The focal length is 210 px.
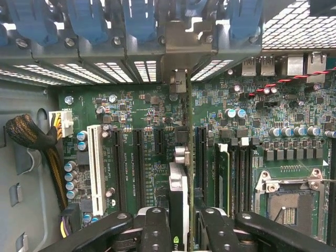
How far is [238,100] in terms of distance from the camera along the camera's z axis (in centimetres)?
20.6

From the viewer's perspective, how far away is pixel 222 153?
19.1 centimetres

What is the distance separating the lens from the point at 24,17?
0.075 metres

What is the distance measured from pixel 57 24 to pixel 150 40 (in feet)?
0.130

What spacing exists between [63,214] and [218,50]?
192mm

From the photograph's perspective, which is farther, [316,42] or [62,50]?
[316,42]

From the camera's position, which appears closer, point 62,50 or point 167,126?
point 62,50

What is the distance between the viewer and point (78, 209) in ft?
0.671

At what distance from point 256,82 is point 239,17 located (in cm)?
13.9

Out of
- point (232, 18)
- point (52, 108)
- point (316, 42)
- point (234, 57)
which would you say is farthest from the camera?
point (52, 108)

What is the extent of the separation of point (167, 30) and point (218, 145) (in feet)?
0.430

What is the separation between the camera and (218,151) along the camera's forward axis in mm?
200

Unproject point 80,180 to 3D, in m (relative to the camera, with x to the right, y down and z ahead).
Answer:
(-0.088, 0.052, 0.206)

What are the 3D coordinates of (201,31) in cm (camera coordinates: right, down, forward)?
(1.5, -4.3, 9.2)

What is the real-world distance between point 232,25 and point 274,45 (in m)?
0.095

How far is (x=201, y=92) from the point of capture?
0.204 metres

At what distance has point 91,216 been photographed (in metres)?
0.204

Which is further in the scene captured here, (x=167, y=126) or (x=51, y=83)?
(x=167, y=126)

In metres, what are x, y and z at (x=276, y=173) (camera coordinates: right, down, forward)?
(0.115, 0.048, 0.216)

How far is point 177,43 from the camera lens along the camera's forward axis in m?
0.092

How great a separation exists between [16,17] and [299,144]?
244mm

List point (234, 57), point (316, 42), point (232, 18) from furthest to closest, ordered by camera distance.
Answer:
point (316, 42) → point (234, 57) → point (232, 18)

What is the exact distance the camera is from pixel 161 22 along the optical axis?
0.294ft
